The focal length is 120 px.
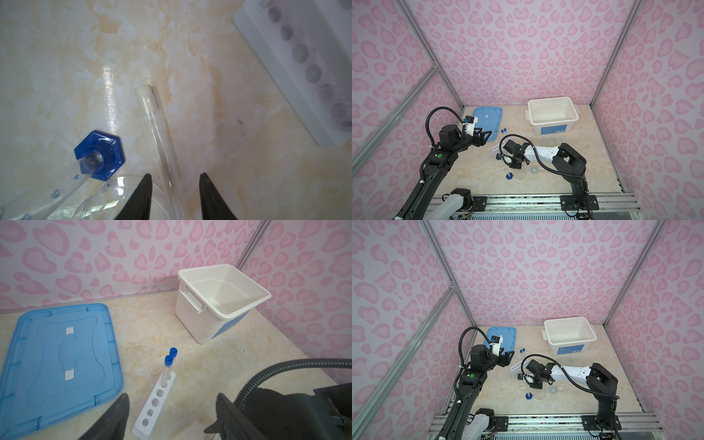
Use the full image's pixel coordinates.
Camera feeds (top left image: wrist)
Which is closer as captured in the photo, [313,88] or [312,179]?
[313,88]

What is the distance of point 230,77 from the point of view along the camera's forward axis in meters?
0.12

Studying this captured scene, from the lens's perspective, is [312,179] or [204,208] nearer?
[204,208]

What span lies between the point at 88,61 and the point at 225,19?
0.13 m

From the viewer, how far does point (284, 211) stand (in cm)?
13.2

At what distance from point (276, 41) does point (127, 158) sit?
0.540ft

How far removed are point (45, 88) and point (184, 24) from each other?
0.448ft

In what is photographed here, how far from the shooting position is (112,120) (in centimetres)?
11.4

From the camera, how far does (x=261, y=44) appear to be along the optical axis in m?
0.11

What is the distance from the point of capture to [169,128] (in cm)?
11.9

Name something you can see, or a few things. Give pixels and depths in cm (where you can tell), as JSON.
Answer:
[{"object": "blue-based cylinder", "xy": [101, 152], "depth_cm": 10.6}, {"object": "clear petri dish", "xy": [107, 200]}, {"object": "white six-hole rack", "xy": [296, 57], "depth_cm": 10.3}, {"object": "white-capped test tube", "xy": [160, 129], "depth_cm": 11.8}]

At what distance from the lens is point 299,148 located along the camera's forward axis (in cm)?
12.9

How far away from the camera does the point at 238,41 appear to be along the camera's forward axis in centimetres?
11.9

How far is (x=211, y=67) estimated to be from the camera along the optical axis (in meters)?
0.12

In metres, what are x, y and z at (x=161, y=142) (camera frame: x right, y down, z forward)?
(-0.013, 0.030, 0.119)

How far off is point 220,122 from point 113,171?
11.0 cm

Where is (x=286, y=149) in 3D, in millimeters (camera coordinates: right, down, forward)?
(116, 39, 128)

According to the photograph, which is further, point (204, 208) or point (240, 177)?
point (240, 177)
